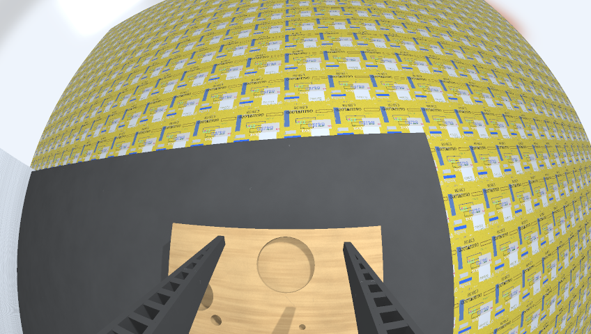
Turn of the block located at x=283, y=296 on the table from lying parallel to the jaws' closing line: 2 degrees
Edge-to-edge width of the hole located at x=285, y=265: 5 centimeters
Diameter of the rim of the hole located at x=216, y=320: 1 centimeter
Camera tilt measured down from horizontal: 66 degrees
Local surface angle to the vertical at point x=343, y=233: 90 degrees
